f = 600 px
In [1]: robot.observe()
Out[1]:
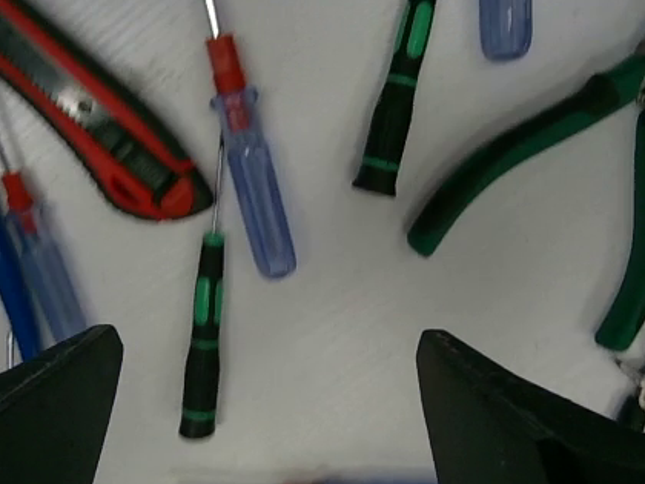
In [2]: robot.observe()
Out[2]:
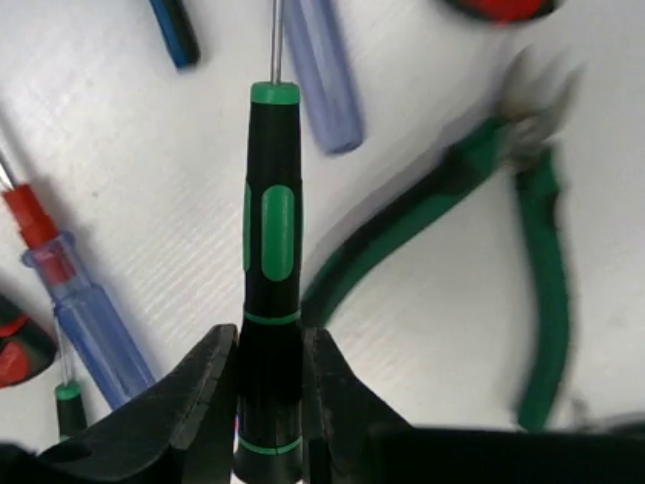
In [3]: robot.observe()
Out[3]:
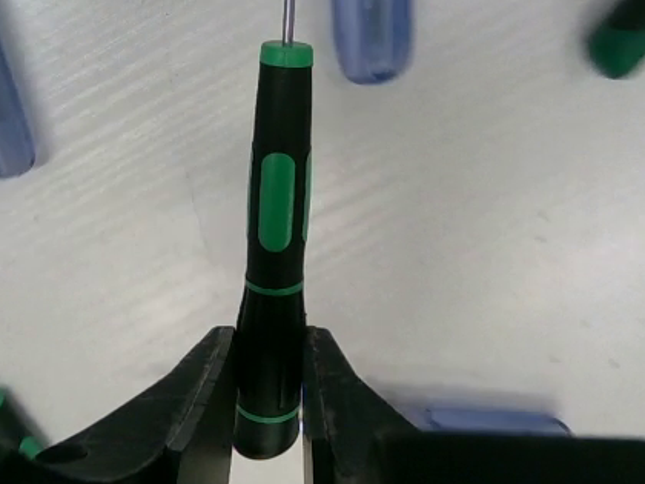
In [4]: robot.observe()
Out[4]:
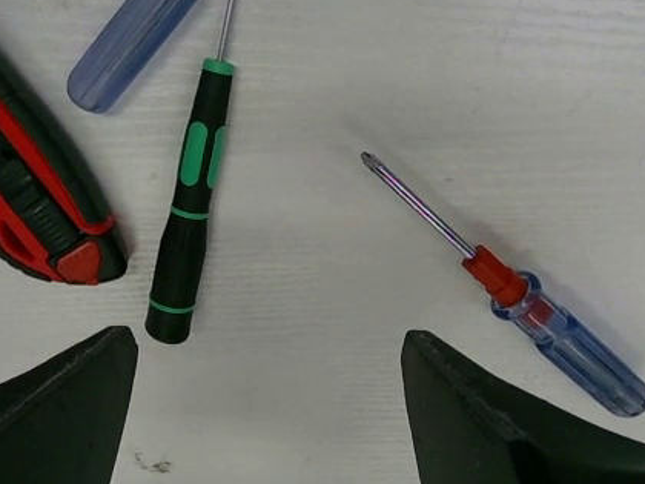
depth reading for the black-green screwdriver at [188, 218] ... 20 cm
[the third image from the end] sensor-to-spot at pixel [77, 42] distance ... 22 cm
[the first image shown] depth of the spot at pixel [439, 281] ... 29 cm
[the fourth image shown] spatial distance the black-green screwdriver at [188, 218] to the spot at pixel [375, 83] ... 8 cm
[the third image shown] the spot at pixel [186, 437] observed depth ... 8 cm
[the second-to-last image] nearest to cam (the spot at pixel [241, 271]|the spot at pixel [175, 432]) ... the spot at pixel [175, 432]
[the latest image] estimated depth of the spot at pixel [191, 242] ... 20 cm
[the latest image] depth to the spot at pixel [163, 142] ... 20 cm
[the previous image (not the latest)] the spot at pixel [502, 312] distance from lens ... 21 cm
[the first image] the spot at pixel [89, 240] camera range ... 26 cm
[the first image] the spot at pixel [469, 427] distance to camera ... 11 cm
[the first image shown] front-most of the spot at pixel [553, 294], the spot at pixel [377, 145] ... the spot at pixel [377, 145]
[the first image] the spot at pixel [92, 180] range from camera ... 25 cm
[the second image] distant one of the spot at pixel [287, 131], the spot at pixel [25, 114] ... the spot at pixel [25, 114]
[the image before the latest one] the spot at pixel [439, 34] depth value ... 17 cm
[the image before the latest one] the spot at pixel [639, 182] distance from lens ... 20 cm
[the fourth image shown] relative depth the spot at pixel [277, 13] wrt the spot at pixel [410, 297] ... -4 cm
